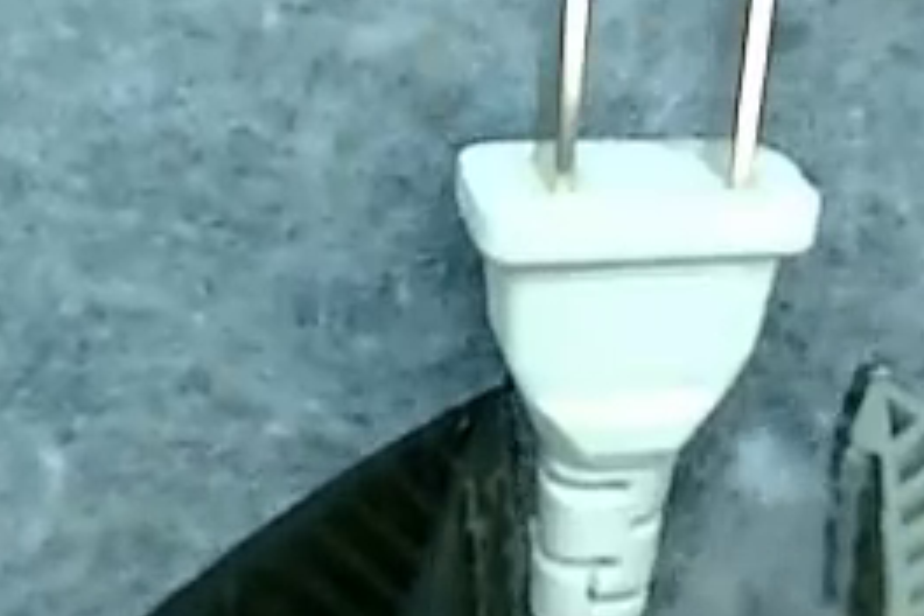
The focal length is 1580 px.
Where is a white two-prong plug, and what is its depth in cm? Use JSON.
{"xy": [635, 253], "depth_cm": 10.7}
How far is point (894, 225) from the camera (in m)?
0.12
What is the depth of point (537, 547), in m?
0.12
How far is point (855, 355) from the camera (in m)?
0.12
